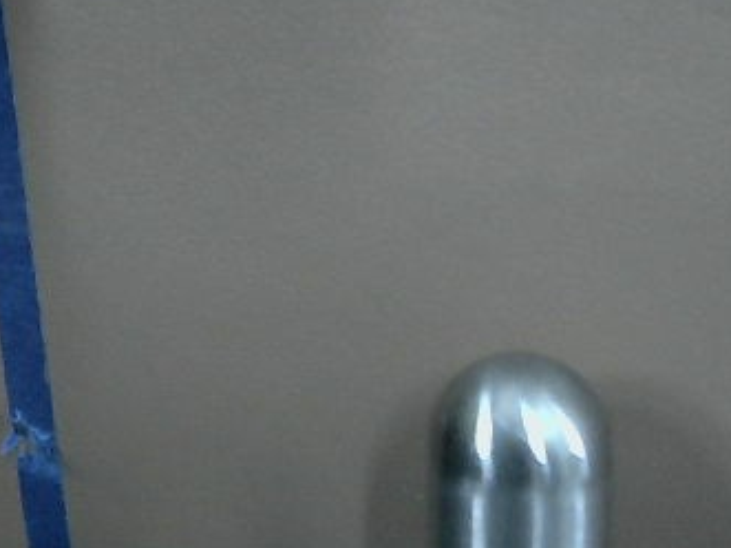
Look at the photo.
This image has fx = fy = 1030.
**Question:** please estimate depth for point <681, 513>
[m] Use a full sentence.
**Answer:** The camera sees point <681, 513> at a depth of 0.157 meters.

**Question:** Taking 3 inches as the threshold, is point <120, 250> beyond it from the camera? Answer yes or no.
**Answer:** yes

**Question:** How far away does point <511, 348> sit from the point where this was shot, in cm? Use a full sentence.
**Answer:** Along the camera's viewing axis, point <511, 348> is 15.8 centimeters out.

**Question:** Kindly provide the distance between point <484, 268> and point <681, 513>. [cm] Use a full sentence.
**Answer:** Between point <484, 268> and point <681, 513>, the distance is 4.8 centimeters.

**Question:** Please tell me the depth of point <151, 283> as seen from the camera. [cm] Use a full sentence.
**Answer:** The distance from the camera to point <151, 283> is 17.8 centimeters.

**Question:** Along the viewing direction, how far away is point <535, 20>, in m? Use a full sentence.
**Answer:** The distance from the camera to point <535, 20> is 0.143 meters.

